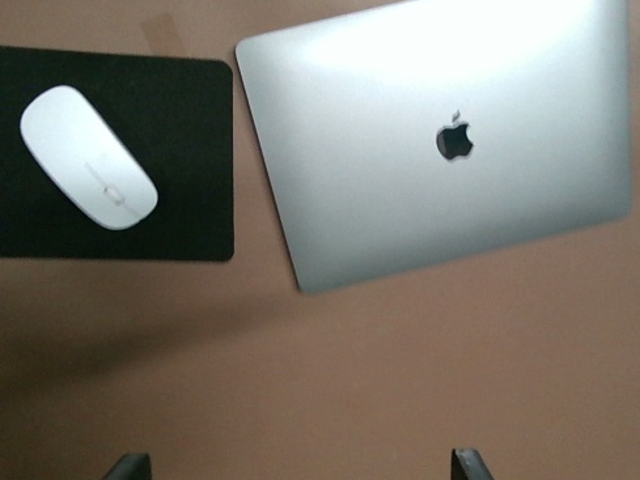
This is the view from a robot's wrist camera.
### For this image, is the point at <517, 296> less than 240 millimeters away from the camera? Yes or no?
No.

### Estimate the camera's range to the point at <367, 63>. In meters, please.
The point at <367, 63> sits about 0.39 meters away.

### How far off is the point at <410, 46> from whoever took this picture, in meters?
About 0.39 meters from the camera.

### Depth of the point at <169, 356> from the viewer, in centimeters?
The depth is 46 centimeters.

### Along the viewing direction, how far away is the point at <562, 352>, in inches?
19 inches or so.

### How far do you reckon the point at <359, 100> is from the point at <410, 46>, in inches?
~2 inches

